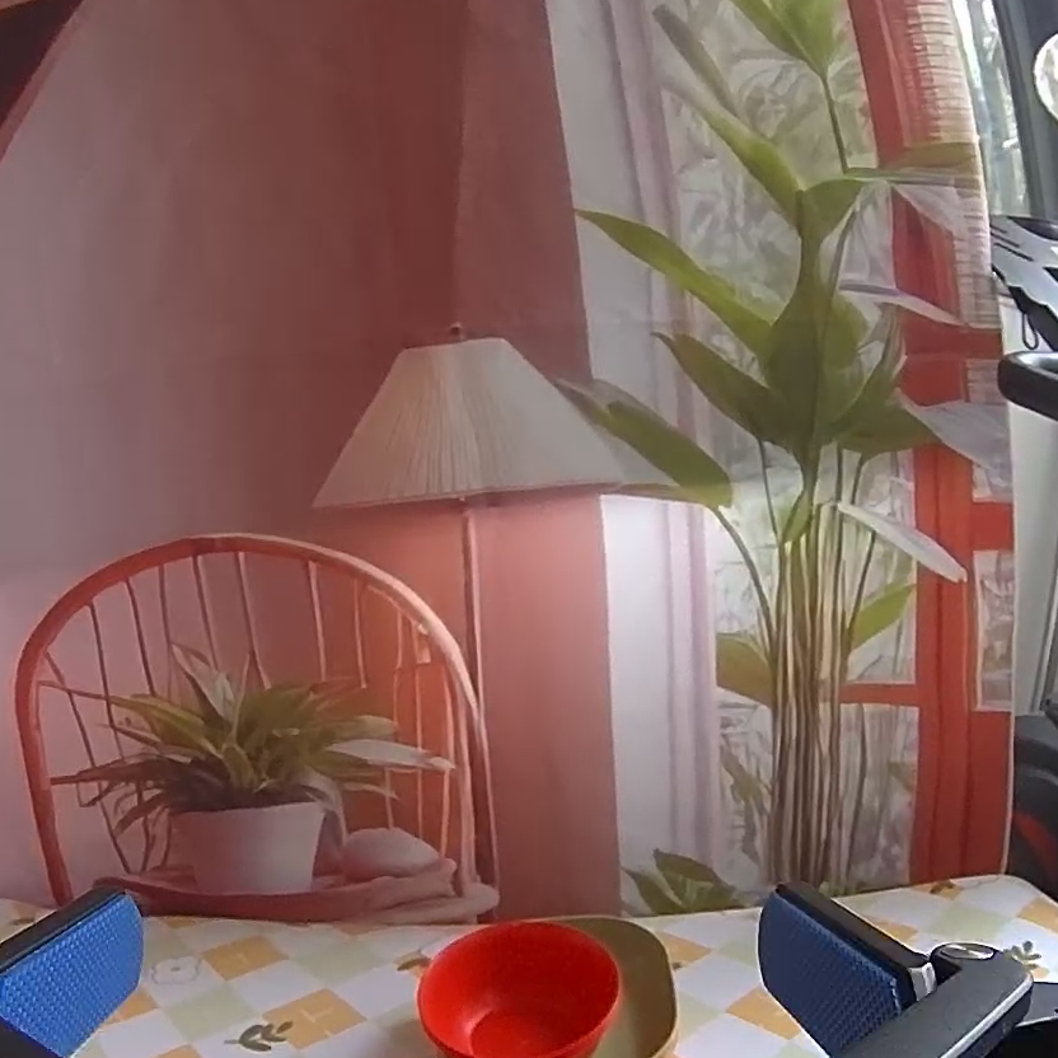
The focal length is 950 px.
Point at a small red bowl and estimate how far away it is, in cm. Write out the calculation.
Location: (519, 1000)
Endpoints: (417, 1002), (618, 1002)
Size in pixels = 618 − 417 = 201 px
Actual size ≈ 11.9 cm
Distance from the camera = focal length × actual size ÷ size in pixels = 950 × 11.9 ÷ 201 = 56.2 cm
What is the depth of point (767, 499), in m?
0.762
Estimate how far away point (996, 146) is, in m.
1.083
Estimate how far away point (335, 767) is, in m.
0.830
